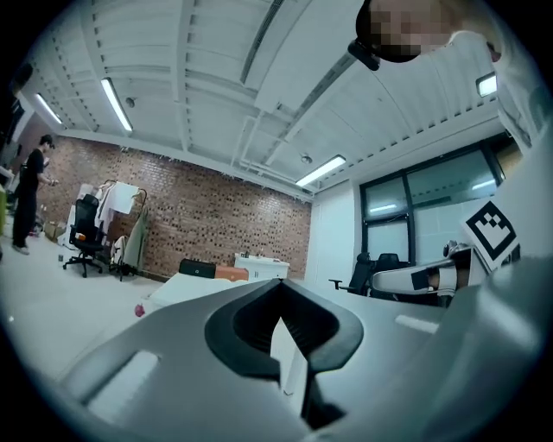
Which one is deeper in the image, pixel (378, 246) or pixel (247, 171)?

Pixel (247, 171) is further.

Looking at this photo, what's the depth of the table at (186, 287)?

Approximately 0.52 m.

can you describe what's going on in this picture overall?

it's a fisheye view of a big indoor room, seen from just behind a gripper with dark jaws at the bottom. one person stands off to the left and another leans in close at the top right with their face blurred out. there are office chairs, a clothes rack and some cases around the room, with long lights on the ceiling.

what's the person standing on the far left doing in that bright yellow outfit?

their outfit is actually dark, not bright yellow, and they're standing with their hands in front of them.

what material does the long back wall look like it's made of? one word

brick

